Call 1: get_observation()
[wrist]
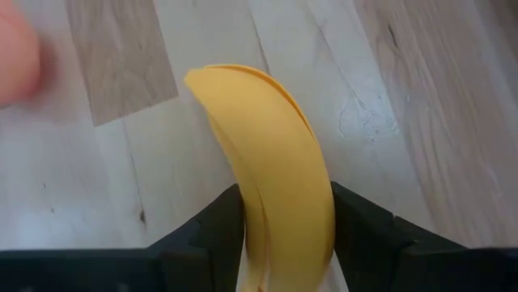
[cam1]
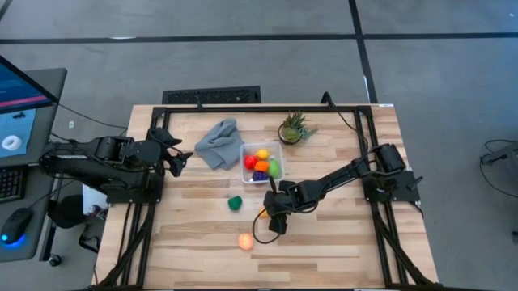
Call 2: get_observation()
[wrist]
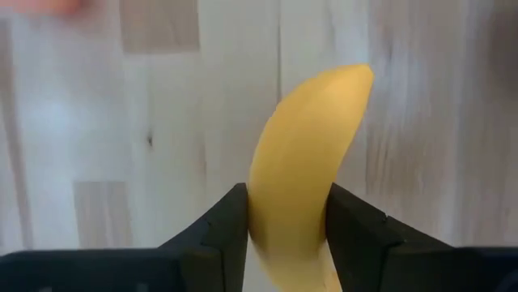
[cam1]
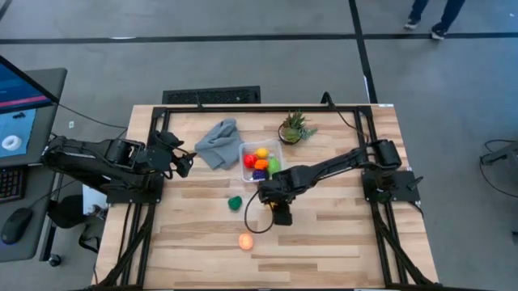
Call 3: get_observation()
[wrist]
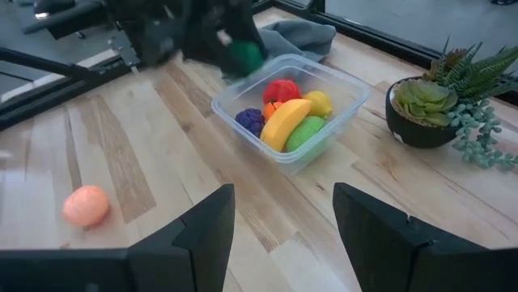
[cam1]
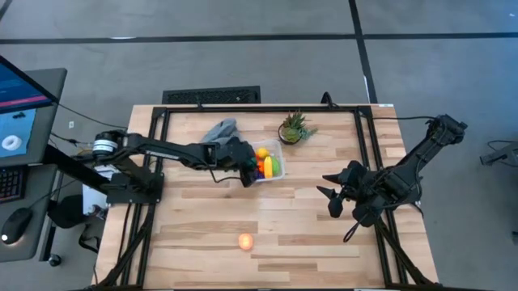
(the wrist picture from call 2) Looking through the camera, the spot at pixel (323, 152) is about 9 cm away.
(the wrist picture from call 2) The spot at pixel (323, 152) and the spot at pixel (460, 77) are 9 cm apart.
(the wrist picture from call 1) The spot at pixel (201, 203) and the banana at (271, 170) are 5 cm apart.
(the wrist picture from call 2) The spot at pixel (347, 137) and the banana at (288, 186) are 3 cm apart.
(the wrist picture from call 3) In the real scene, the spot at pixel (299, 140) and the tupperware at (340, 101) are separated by 11 cm, point to point.
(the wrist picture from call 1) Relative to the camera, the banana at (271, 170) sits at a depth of 9 cm.
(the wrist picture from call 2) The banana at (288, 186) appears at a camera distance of 9 cm.
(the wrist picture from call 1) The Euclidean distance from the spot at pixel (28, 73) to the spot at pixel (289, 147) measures 12 cm.
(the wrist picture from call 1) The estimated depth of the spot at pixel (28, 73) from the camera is 12 cm.
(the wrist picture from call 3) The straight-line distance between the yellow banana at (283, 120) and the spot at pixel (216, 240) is 27 cm.
